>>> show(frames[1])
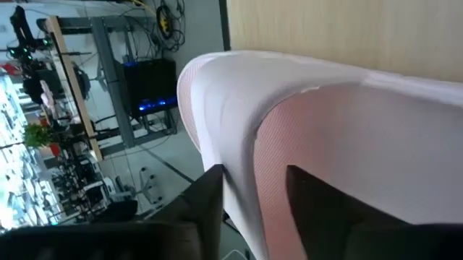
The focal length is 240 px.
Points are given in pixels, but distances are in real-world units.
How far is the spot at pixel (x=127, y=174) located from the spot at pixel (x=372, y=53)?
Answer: 423 cm
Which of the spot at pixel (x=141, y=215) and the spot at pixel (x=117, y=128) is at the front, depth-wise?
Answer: The spot at pixel (x=117, y=128)
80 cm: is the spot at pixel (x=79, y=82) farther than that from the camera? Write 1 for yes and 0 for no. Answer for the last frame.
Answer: 1
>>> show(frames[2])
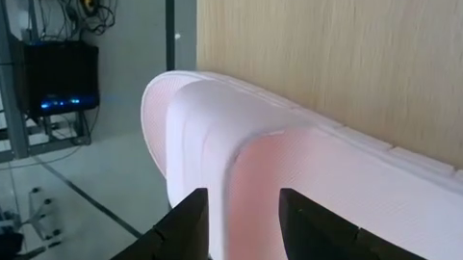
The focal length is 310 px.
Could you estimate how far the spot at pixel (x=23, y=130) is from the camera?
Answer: 212 cm
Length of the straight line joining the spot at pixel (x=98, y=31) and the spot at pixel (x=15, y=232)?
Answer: 248 cm
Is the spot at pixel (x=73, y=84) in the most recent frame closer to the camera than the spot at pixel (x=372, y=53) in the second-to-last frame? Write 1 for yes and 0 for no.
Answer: 0
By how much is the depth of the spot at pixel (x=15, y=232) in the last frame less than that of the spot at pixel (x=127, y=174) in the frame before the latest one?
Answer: 71 cm
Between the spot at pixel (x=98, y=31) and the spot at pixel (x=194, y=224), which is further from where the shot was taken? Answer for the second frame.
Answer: The spot at pixel (x=98, y=31)
